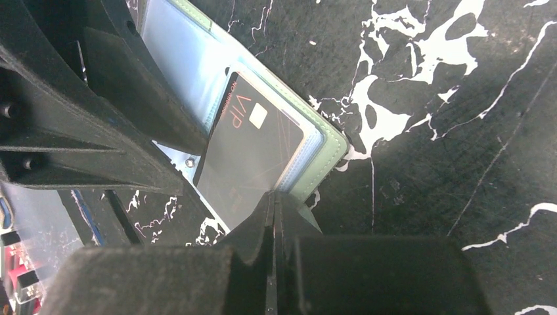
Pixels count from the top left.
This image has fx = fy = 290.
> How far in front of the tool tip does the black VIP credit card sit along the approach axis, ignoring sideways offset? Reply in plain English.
Measured along the approach axis, the fingertips are short of the black VIP credit card by 2.3 centimeters.
